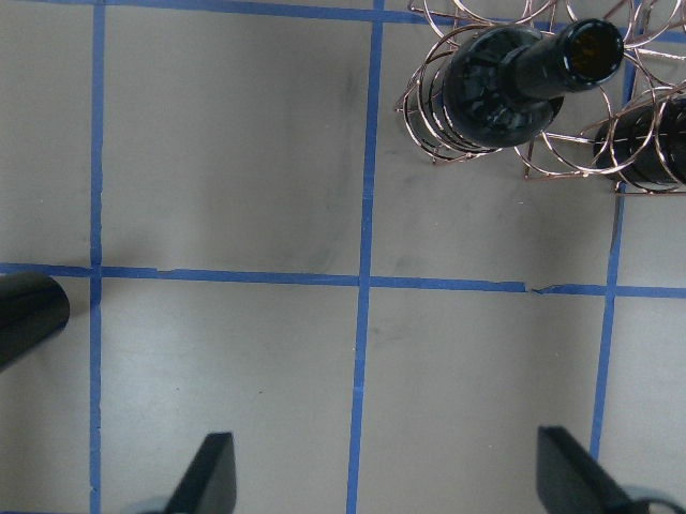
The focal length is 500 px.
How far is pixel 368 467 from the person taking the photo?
0.479 m

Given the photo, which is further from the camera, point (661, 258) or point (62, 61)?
point (661, 258)

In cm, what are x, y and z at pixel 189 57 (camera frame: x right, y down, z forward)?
(-14.1, -17.3, 43.4)

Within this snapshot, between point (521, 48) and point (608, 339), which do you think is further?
point (608, 339)

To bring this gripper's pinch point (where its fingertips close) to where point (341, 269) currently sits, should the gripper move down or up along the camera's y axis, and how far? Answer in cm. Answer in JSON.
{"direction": "up", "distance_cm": 4.6}

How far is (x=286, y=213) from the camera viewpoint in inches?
17.79

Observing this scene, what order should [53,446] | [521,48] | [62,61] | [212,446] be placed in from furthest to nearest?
[53,446]
[62,61]
[521,48]
[212,446]

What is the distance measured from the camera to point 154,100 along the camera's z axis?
43.6 centimetres

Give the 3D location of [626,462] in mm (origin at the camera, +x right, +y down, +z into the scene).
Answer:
(277, 208, 492)

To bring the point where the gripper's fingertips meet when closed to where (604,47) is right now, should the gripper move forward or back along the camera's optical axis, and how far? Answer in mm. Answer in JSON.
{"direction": "forward", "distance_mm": 41}

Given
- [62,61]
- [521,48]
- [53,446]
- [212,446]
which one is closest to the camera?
[212,446]

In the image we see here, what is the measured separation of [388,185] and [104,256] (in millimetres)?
265

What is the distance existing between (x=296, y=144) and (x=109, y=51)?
17.9 cm

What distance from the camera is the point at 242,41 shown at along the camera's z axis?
43.5 centimetres

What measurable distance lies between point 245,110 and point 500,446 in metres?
0.398

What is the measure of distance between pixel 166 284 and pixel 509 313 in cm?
32.1

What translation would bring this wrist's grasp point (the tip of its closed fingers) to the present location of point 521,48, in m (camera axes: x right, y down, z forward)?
(0.078, -0.167, 0.097)

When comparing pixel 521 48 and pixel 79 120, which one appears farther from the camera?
pixel 79 120

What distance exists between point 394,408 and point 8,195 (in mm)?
402

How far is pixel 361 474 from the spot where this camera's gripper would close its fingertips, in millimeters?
355

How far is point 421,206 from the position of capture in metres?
0.457

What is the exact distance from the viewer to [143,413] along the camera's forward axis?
46.3 cm

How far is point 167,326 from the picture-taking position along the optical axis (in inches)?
17.96

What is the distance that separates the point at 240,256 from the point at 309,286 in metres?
0.069

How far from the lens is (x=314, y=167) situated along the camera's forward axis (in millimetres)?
449

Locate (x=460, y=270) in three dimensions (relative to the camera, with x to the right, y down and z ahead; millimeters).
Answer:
(104, 15, 465)

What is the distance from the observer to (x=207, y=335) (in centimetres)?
45.9
